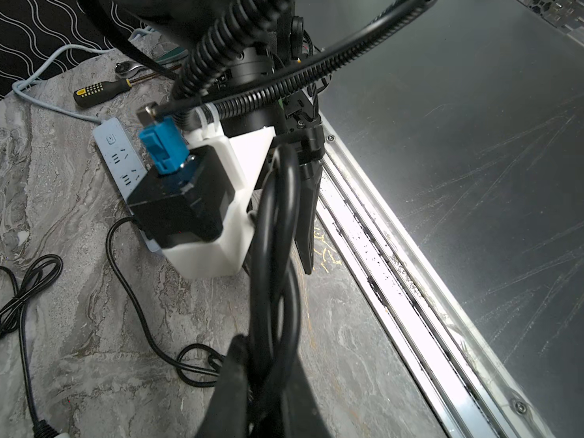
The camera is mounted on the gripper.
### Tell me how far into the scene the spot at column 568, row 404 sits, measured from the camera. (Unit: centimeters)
30.8 cm

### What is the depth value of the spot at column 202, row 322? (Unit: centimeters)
32.6 cm

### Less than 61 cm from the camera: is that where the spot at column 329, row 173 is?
yes

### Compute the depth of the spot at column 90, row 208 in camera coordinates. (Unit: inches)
14.5 in

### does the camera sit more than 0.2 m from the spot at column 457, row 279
yes

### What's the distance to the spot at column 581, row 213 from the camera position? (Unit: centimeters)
36.7 cm

